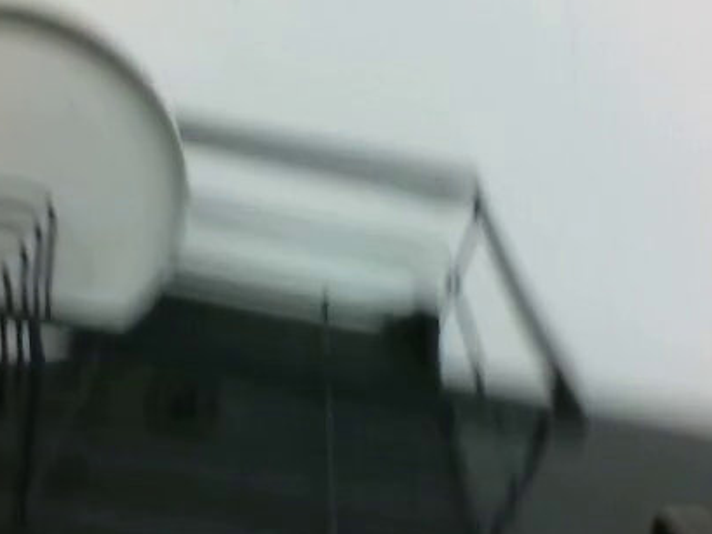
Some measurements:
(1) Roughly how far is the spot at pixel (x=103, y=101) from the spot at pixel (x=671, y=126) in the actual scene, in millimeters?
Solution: approximately 378 millimeters
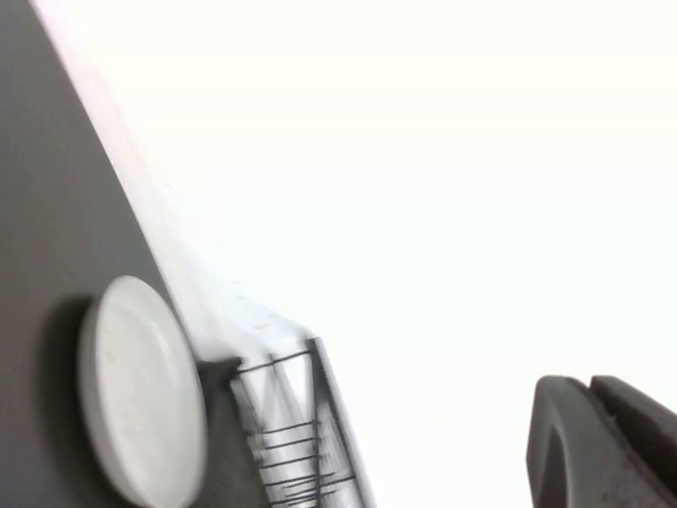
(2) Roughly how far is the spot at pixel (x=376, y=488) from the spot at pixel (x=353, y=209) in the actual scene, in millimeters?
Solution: approximately 392 millimeters
